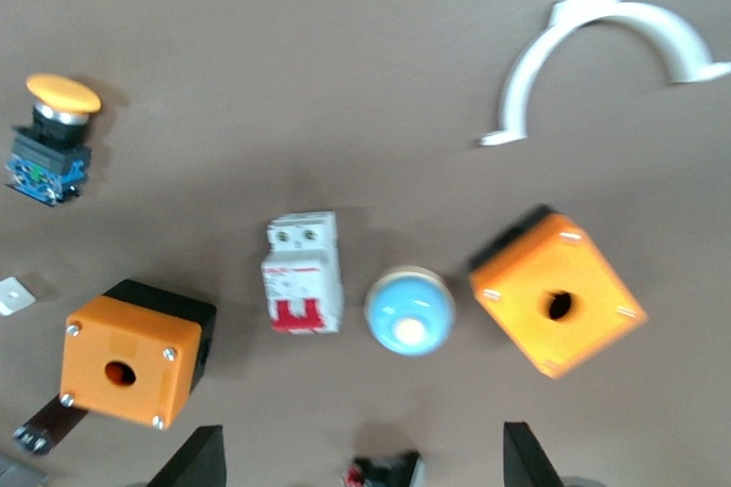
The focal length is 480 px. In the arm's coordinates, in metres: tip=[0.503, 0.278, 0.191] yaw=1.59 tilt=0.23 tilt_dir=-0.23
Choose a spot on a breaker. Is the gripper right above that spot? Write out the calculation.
Breaker: pixel (301, 270)
Spot straight below the gripper: (392, 251)
Error right in the image: about -0.053 m
Error up in the image: about 0.008 m (measured in the arm's xy plane; from this camera angle, the point appears below the landing spot)
Image right, in the arm's axes = (cos(yaw), sin(yaw)) = (cos(1.59), sin(1.59)) = (-0.019, 1.000)
Image up, in the arm's axes = (-sin(yaw), cos(yaw)) = (-1.000, -0.019)
Move = error right * image right + error up * image up = -0.053 * (-0.019, 1.000) + 0.008 * (-1.000, -0.019) = (-0.007, -0.053) m
New position = tip + move = (0.503, 0.278) + (-0.007, -0.053) = (0.496, 0.225) m
Distance to move = sqrt((-0.007)^2 + (-0.053)^2) = 0.053 m
Lined up (within 0.02 m)? 0.053 >= 0.02, so no
